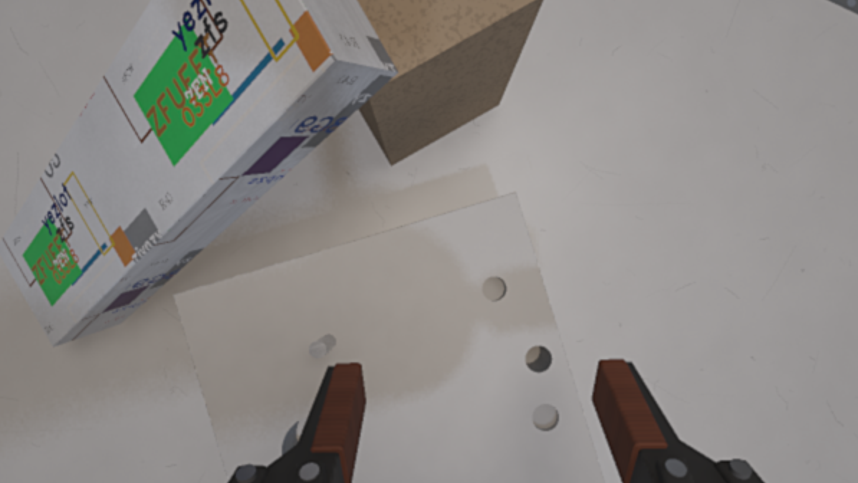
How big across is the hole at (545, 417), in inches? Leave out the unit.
0.5

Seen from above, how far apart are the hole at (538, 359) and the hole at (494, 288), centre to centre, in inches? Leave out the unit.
1.4

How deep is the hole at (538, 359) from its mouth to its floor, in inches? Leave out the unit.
0.9

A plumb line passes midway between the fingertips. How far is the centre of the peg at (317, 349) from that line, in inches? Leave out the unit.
2.3

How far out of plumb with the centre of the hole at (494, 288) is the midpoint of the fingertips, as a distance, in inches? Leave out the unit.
1.2

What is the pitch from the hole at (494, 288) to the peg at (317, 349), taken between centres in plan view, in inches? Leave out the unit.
2.9

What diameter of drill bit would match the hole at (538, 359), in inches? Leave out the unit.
0.5

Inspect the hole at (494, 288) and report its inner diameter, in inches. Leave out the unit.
0.4

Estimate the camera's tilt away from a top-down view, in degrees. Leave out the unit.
4

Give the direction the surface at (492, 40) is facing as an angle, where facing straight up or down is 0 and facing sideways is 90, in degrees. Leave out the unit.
90

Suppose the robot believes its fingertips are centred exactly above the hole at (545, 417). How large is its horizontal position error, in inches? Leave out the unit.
1.7

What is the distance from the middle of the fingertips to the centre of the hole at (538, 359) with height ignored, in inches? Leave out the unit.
1.2

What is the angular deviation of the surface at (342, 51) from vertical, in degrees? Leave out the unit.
32

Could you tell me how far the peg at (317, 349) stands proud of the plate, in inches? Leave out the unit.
0.8

